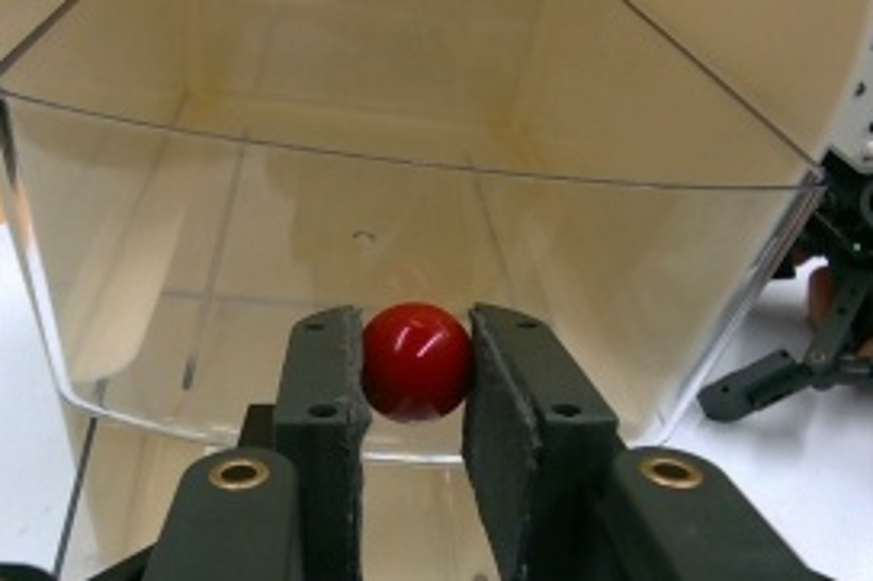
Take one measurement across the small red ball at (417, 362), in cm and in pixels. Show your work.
Actual size ≈ 1.8 cm
Opposite edges: (417, 303), (417, 418)
Size in the image = 418 − 303 = 115 px
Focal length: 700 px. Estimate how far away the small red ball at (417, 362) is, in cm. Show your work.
Depth = focal length × actual size ÷ size in the image = 700 × 1.8 ÷ 115 = 11.0 cm
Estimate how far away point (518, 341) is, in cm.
9.9
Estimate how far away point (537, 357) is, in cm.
9.4
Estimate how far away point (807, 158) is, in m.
0.121
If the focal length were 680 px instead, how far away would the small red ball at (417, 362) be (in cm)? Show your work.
Depth = focal length × actual size ÷ size in the image = 680 × 1.8 ÷ 115 = 10.6 cm
